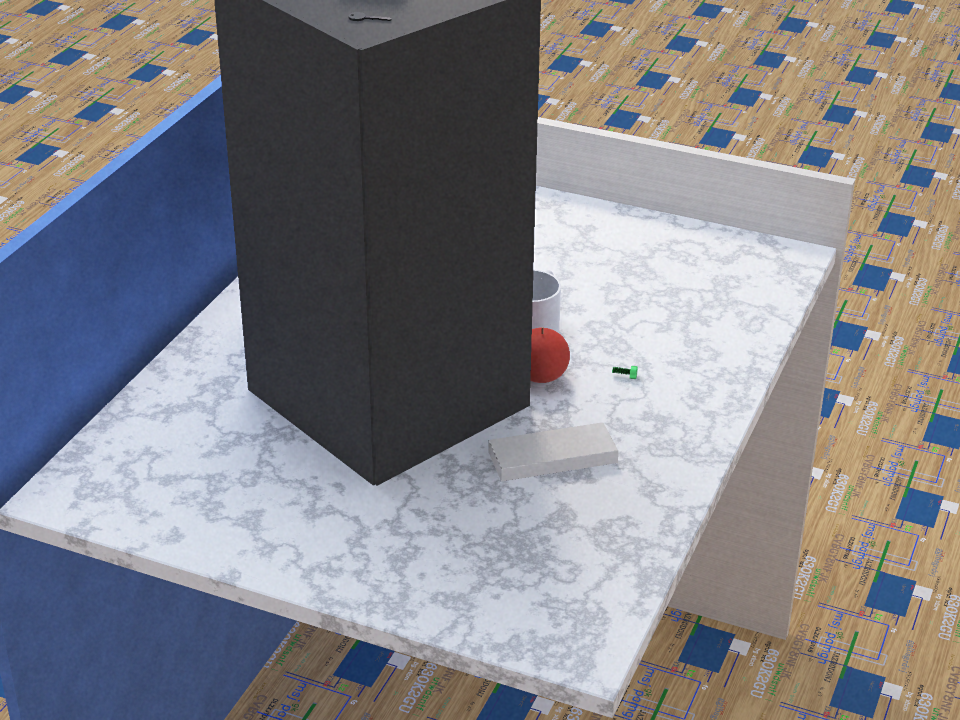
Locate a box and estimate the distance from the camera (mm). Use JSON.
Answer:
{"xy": [552, 451], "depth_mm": 2273}

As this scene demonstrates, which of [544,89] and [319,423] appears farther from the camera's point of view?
[544,89]

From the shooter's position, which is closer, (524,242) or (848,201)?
(524,242)

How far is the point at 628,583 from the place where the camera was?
6.873 feet

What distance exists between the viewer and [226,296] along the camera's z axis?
2619 mm

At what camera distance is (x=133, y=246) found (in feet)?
7.87

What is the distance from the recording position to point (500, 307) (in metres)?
2.26

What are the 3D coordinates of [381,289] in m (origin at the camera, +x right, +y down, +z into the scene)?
(-0.119, -0.085, 2.088)

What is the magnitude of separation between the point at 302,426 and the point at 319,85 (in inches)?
21.23

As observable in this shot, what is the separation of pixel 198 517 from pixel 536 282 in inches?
25.44

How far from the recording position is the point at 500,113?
2093 mm

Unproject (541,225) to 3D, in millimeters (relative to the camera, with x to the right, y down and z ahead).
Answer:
(99, -218, 2799)

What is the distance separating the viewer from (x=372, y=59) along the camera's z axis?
1915mm

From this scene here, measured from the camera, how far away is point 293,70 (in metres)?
2.01

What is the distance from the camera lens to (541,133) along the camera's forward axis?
9.348 ft

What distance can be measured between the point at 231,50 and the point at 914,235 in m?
2.74

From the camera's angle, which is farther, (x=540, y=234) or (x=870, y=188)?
(x=870, y=188)

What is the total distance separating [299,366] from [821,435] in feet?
5.80
